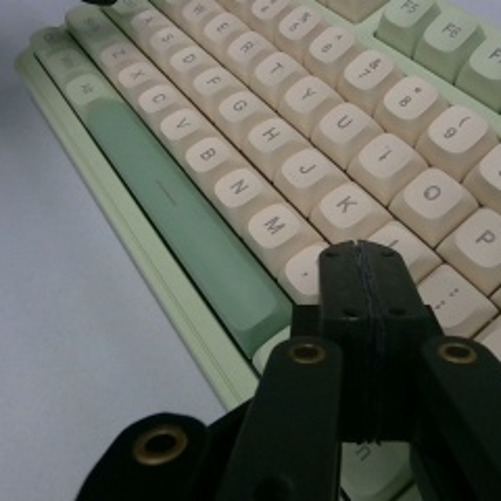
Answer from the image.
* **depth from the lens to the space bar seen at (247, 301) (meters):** 0.12
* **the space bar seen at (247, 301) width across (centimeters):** 2
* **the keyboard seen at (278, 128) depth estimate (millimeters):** 146
